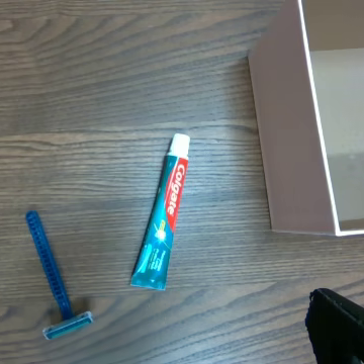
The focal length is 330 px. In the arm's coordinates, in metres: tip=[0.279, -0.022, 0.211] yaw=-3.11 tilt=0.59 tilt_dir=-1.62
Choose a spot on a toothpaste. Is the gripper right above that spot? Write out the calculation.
Toothpaste: pixel (164, 218)
Where the gripper would land: (133, 249)
Error right in the picture: about 0.027 m
Error up in the picture: about 0.029 m
Picture right, in the arm's axes = (cos(yaw), sin(yaw)) = (cos(-3.11), sin(-3.11)) = (-1.000, -0.032)
Picture up, in the arm's axes = (-sin(yaw), cos(yaw)) = (0.032, -1.000)
Move = error right * picture right + error up * picture up = 0.027 * (-1.000, -0.032) + 0.029 * (0.032, -1.000) = (-0.026, -0.030) m
Goal = tip + move = (0.279, -0.022) + (-0.026, -0.030) = (0.253, -0.052) m
Distance to move = sqrt((-0.026)^2 + (-0.030)^2) = 0.040 m
Lined up (within 0.02 m)? 0.040 >= 0.02, so no
